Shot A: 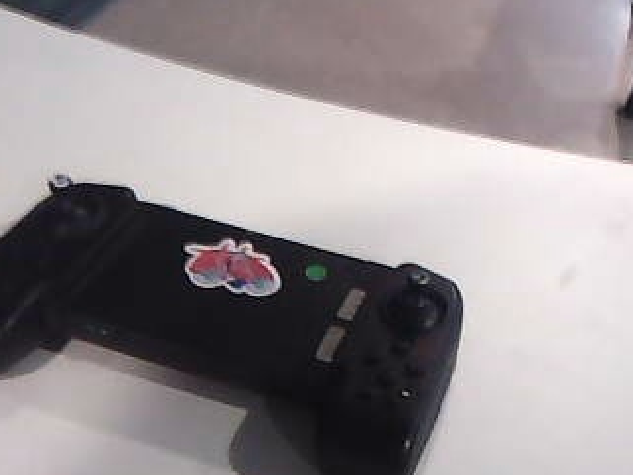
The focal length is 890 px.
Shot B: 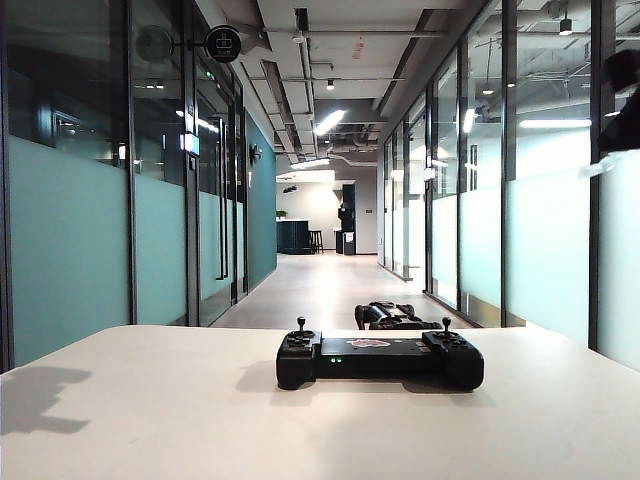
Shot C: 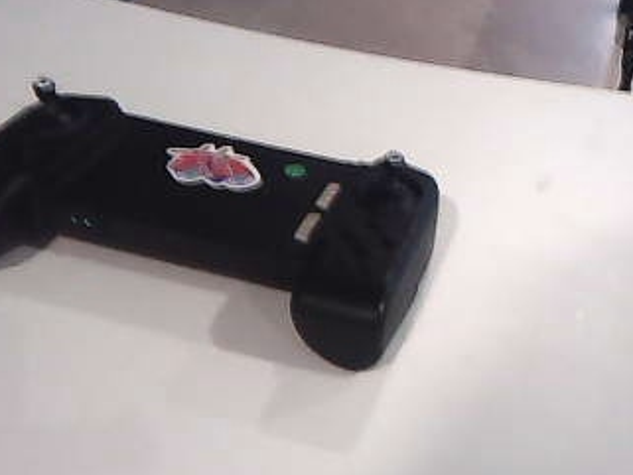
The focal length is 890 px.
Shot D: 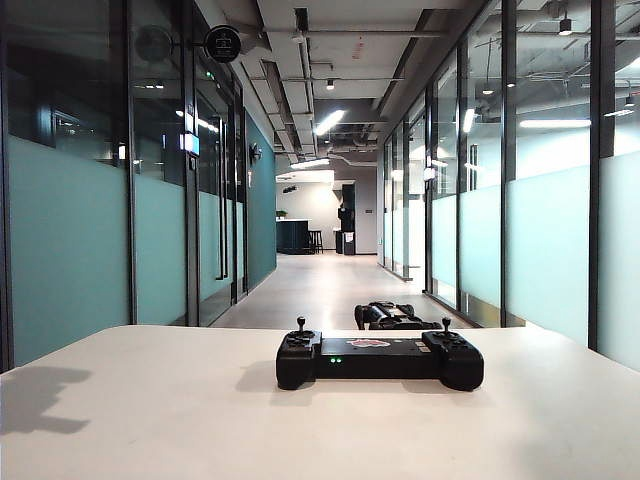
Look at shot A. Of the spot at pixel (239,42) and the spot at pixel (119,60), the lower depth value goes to the spot at pixel (119,60).
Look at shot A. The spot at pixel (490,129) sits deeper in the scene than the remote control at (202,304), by 134 cm.
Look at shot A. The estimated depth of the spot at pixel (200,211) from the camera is 50 cm.
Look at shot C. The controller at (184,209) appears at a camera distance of 41 cm.
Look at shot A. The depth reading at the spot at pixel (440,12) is 212 cm.
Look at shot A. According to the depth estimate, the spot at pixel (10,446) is 39 cm from the camera.
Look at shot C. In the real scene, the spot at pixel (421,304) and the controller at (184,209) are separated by 11 cm, point to point.
